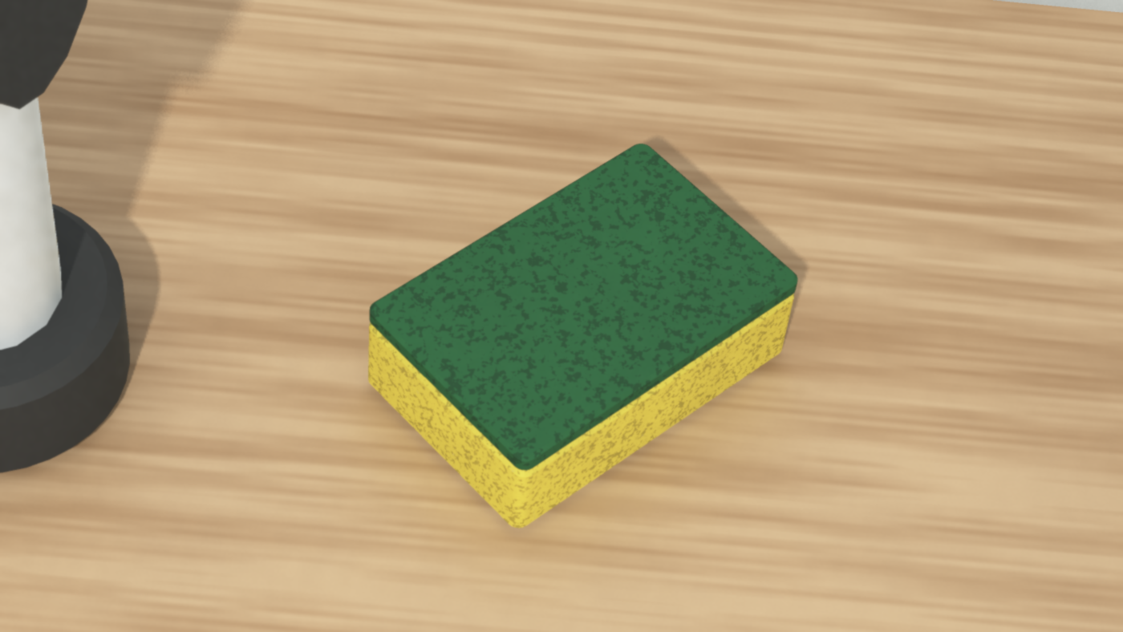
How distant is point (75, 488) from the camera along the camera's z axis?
2.126 feet

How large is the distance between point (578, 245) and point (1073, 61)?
20.0 centimetres

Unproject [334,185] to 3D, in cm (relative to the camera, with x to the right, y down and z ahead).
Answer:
(-6.7, -3.8, 72.1)

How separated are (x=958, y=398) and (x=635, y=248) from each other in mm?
102

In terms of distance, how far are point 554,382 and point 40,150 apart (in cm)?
14.4

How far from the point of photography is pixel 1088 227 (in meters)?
0.733

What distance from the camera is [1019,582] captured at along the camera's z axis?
2.136 ft

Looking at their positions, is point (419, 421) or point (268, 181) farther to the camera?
point (268, 181)

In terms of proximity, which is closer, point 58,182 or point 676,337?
point 676,337

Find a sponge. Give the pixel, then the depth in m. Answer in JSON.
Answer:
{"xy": [578, 332], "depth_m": 0.651}

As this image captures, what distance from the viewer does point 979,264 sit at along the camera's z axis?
0.721 m

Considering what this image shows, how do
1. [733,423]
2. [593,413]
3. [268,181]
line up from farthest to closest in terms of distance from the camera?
[268,181] → [733,423] → [593,413]

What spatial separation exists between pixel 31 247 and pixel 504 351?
0.409 feet

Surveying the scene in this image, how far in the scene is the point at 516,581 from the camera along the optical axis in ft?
2.099

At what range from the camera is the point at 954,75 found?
2.524 feet

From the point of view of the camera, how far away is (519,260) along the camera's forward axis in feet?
2.182

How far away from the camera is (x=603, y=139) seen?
0.741 meters

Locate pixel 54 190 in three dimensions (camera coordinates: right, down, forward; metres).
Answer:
(-0.147, -0.036, 0.712)
